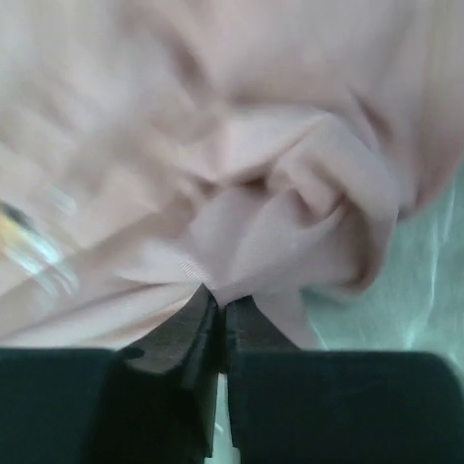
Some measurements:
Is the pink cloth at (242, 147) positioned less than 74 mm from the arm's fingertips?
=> no
